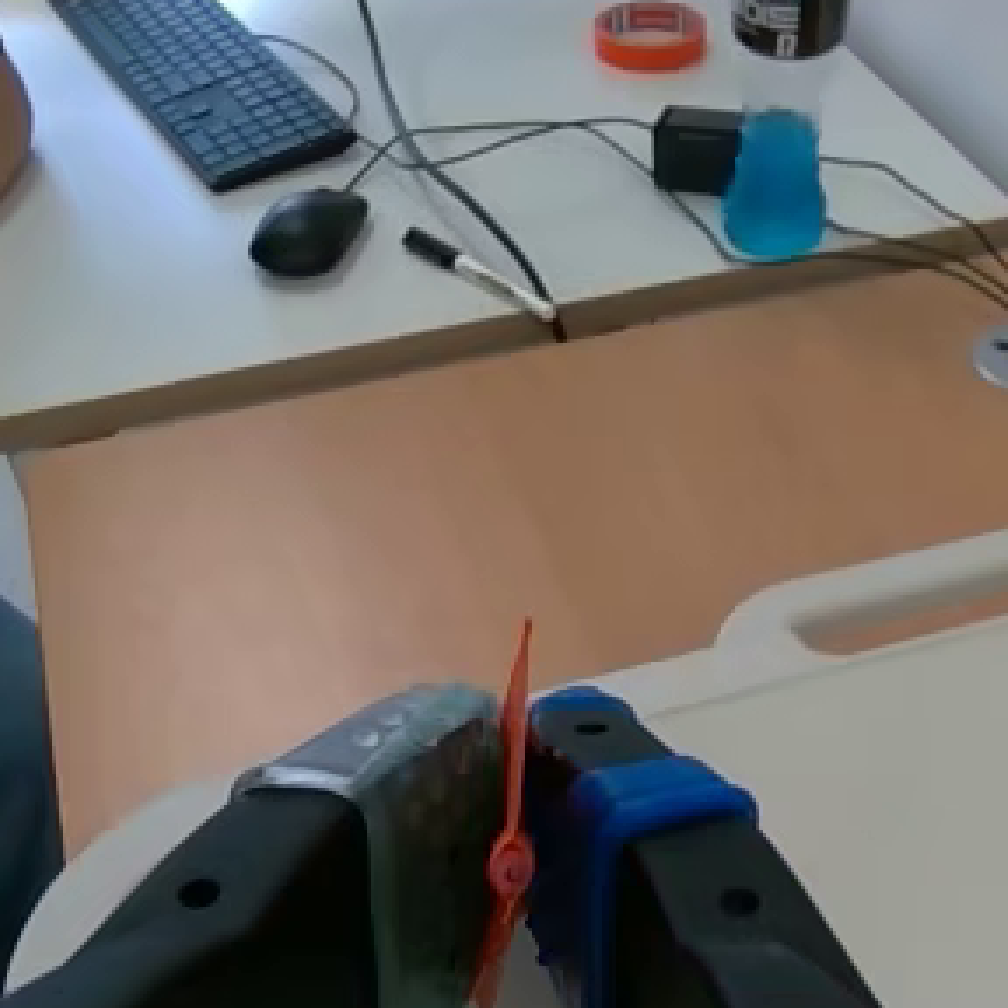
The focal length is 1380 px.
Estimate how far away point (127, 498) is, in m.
0.755
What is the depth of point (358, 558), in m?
0.725
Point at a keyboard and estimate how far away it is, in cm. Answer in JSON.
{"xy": [239, 113], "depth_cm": 99.0}
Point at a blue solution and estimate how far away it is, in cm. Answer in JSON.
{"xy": [775, 208], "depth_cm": 87.5}
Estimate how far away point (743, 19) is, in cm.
79.5
